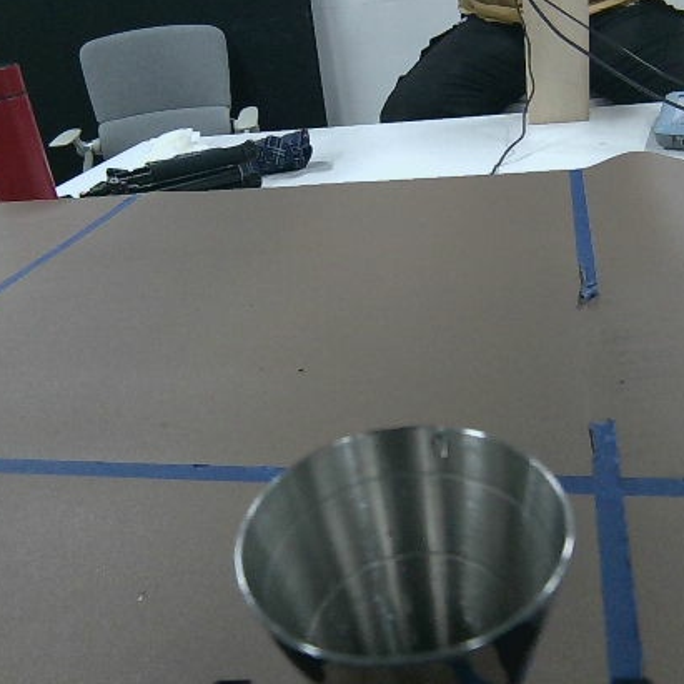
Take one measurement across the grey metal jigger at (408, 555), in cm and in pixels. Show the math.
Actual size ≈ 5.1 cm
Edge pixels: (235, 555), (570, 555)
Size in pixels = 570 - 235 = 335 px
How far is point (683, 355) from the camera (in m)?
0.36
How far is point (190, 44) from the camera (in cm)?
231.4
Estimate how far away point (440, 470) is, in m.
0.14
